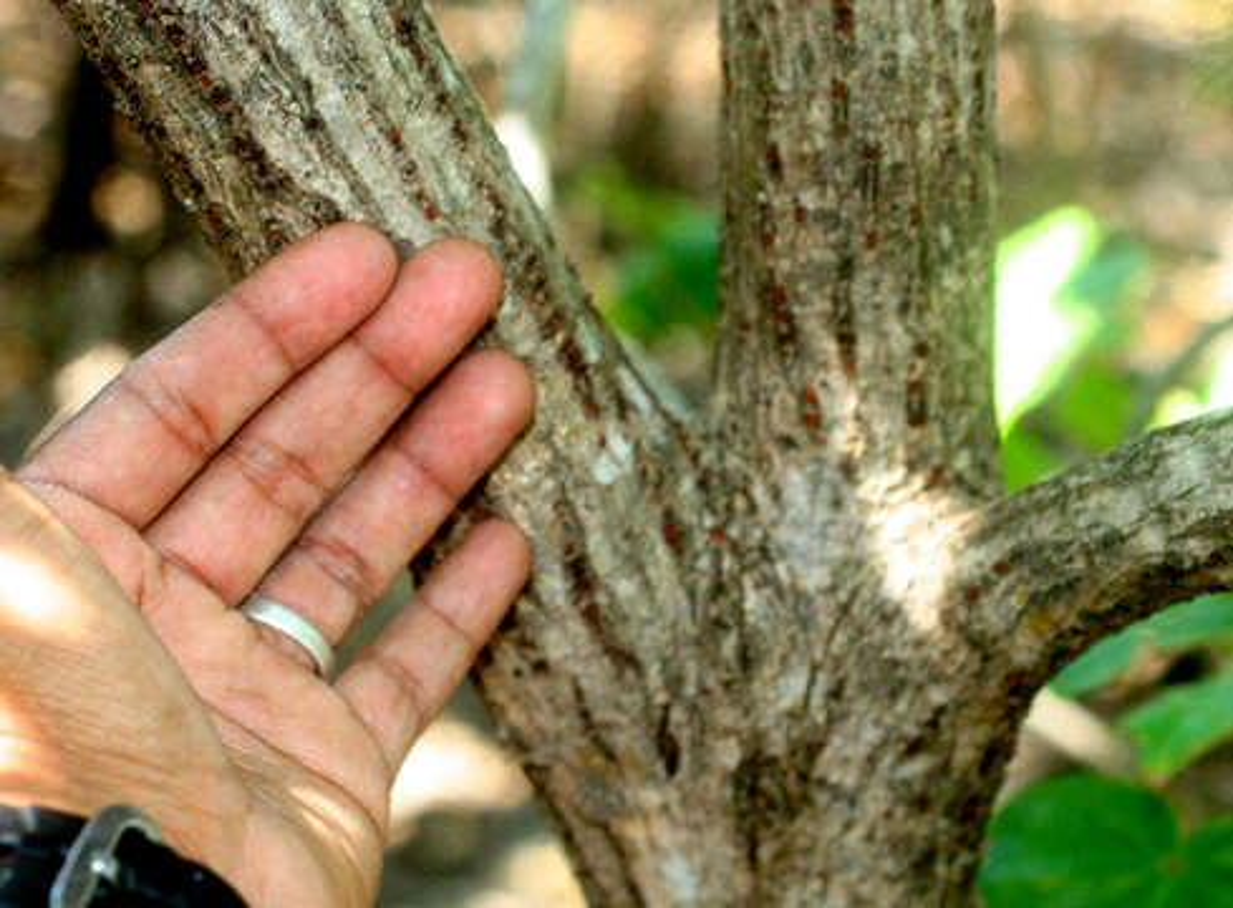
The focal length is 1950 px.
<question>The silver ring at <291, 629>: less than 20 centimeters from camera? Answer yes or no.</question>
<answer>no</answer>
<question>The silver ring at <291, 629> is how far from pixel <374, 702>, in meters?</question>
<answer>0.021 meters</answer>
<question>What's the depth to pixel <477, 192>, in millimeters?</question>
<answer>346 millimeters</answer>
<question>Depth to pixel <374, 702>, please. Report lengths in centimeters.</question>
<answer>37.4 centimeters</answer>
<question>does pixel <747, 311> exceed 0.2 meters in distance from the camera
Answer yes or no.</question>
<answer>yes</answer>
